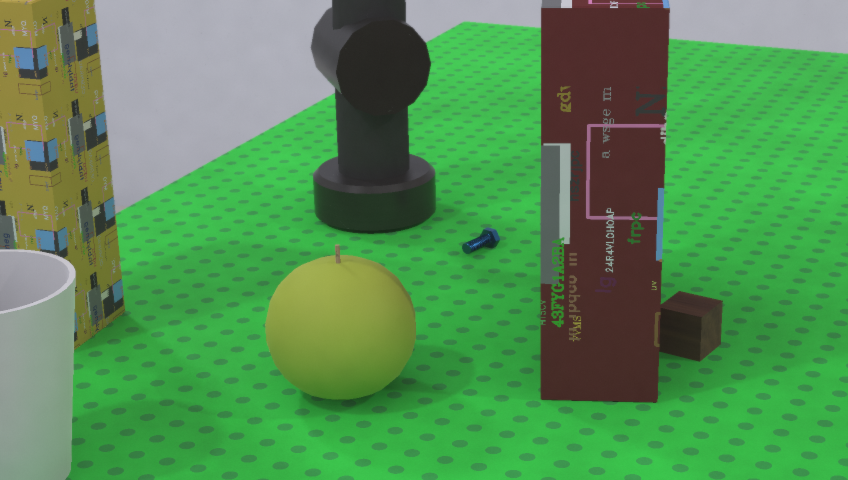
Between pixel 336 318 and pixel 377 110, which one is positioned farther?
pixel 377 110

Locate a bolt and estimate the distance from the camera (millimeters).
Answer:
(482,241), 1080 millimeters

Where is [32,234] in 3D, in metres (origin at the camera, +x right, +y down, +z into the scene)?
(-0.226, -0.003, 0.928)

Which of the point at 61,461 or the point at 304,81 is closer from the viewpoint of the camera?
the point at 61,461

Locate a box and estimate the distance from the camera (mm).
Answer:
(602, 197), 831 mm

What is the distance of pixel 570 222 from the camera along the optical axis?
2.750 ft

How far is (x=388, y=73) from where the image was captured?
1086 millimetres

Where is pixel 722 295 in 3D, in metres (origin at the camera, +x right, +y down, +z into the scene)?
(0.186, 0.035, 1.006)

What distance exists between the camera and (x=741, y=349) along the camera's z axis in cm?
93.2

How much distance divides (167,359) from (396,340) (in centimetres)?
15.9

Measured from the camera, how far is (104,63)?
3499mm

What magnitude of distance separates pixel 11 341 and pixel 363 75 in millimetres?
397

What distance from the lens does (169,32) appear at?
3451mm

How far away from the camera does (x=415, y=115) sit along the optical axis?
1385 millimetres

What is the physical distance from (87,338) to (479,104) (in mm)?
543

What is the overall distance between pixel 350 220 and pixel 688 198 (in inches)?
9.86

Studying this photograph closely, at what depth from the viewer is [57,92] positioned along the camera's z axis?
906 mm

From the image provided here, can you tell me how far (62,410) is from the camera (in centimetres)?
79.0

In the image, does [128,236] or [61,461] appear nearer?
[61,461]
